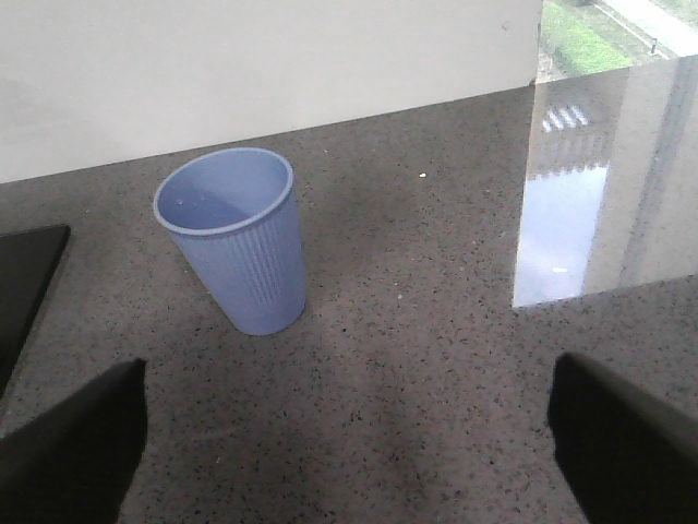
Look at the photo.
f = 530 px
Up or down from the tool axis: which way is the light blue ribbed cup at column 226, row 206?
To aim directly at the light blue ribbed cup at column 226, row 206, the end effector must shift, in its own frame, down.
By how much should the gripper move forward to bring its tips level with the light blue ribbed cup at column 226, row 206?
Something like 24.1 centimetres.
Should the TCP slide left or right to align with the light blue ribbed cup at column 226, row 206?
It's left for the light blue ribbed cup at column 226, row 206.
